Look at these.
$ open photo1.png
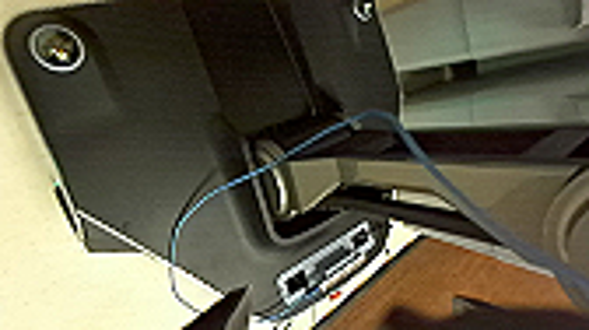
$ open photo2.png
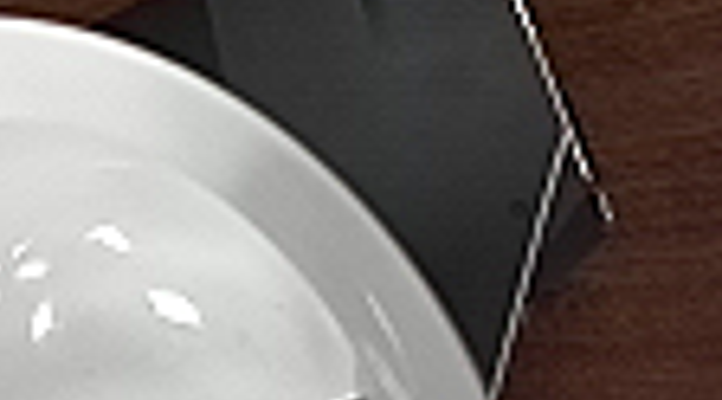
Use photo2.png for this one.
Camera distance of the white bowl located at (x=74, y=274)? 5.9 in from the camera.
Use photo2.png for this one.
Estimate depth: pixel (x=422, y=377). Roughly 4.7 in.
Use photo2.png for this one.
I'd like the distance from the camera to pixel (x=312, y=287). The camera is 5.2 in from pixel (x=312, y=287).
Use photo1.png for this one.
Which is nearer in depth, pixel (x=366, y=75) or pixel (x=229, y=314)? It's pixel (x=229, y=314).
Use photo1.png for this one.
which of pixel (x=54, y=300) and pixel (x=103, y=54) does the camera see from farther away The more distant is pixel (x=54, y=300).
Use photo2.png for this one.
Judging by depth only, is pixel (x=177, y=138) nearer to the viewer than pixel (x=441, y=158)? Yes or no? yes
